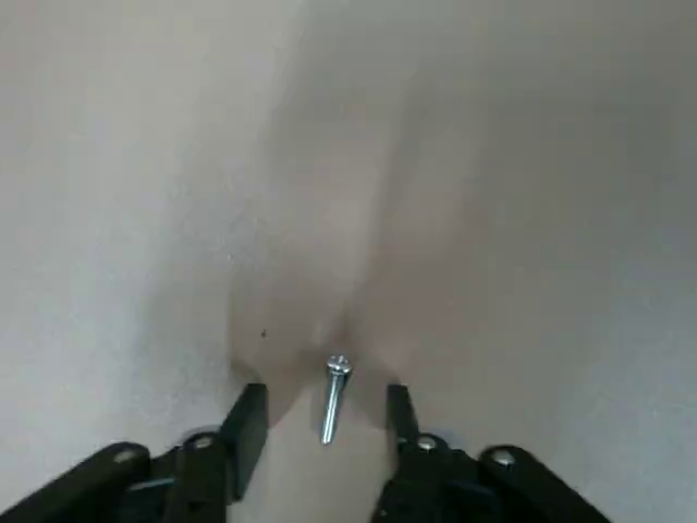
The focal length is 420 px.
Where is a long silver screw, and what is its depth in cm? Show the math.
Position in the image: (334, 393)
Edge pixels: (332, 440), (340, 354)
Size in the image = √((340 − 332)² + (440 − 354)²) = 86 px
Actual size ≈ 3.4 cm
Depth = focal length × actual size / size in the image = 420 × 3.4 / 86 = 16.6 cm
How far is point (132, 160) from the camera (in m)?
0.144
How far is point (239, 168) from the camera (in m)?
0.144
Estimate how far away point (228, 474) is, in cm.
10.0
